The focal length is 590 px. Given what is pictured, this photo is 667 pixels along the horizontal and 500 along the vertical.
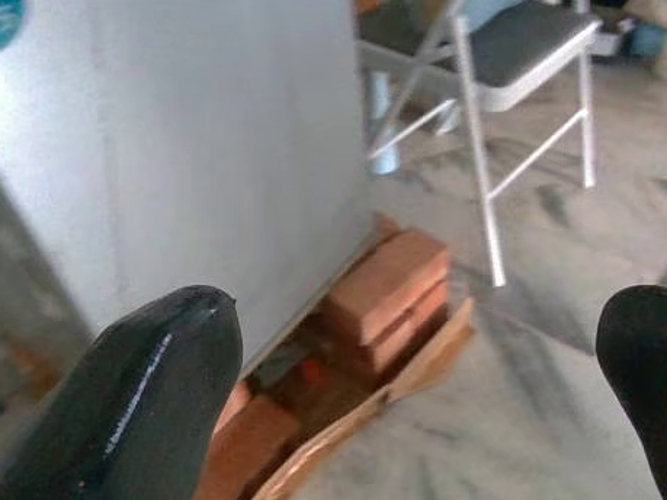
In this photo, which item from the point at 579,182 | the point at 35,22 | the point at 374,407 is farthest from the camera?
the point at 579,182

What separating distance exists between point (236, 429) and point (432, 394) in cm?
32.5

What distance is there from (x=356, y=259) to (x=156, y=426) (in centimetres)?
86.6

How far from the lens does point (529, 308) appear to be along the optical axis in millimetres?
1094

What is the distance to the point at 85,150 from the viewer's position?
508 mm

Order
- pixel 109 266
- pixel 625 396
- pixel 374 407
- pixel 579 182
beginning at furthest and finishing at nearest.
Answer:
pixel 579 182
pixel 374 407
pixel 109 266
pixel 625 396

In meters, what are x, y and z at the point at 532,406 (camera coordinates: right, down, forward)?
(0.327, 0.258, 0.942)

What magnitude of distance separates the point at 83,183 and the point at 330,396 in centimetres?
60.1

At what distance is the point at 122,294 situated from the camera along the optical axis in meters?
0.584

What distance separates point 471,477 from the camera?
87.1 centimetres

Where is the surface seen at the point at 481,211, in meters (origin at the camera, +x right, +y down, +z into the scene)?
(0.268, -0.069, 1.056)

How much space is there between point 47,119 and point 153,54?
10.7 centimetres

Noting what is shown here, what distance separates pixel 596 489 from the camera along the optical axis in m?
0.836

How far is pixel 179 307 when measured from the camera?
8.5 cm

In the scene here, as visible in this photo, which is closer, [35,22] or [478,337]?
[35,22]

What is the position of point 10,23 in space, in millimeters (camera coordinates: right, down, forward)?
(-223, -156, 434)

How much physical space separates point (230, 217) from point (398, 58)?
515 millimetres

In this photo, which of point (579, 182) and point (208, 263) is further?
point (579, 182)

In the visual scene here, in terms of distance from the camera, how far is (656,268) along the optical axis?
1138 mm

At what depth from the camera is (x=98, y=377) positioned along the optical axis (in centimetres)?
7.0

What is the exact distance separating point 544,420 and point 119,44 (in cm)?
79.8

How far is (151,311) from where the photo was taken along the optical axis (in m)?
0.084

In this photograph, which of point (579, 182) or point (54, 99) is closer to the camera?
point (54, 99)
